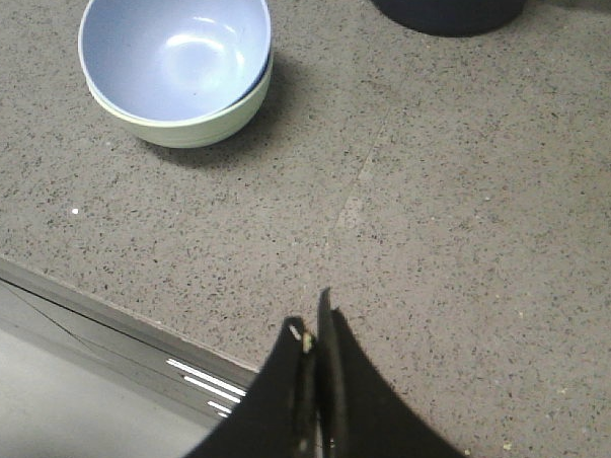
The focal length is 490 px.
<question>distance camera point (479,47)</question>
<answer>Its depth is about 42.4 cm.</answer>
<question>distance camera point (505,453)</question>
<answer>Its depth is about 27.0 cm.</answer>
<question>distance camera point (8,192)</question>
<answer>Its depth is about 36.8 cm.</answer>
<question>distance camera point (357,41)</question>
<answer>Its depth is about 43.4 cm.</answer>
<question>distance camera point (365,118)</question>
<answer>Its depth is about 39.0 cm.</answer>
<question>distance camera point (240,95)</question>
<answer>Its depth is about 32.6 cm.</answer>
